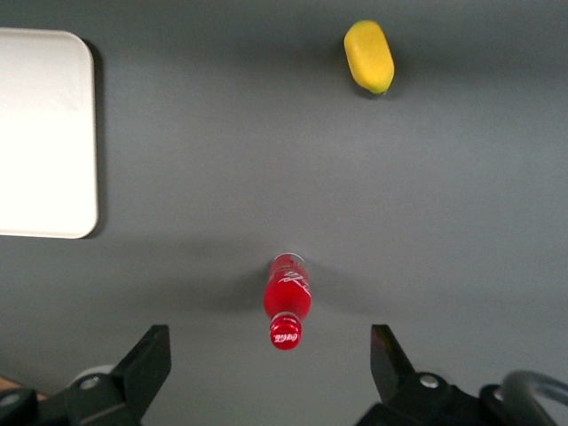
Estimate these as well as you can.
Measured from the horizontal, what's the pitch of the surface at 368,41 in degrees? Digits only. 7
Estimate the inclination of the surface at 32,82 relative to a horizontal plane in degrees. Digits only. 0
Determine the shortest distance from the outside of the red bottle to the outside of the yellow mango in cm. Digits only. 22
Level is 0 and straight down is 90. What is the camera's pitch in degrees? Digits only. 83
